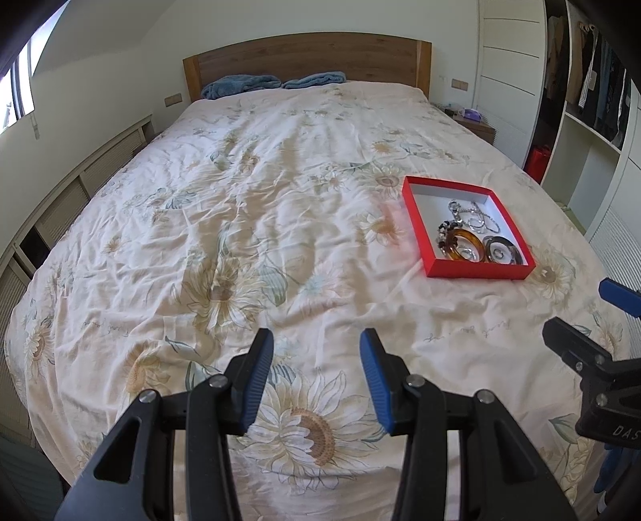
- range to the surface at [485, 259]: 33.0 cm.
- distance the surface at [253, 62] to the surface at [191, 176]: 143.6 cm.
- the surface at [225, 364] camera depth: 25.0 cm.
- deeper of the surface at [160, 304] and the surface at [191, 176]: The surface at [191, 176].
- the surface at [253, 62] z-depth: 125.1 cm.
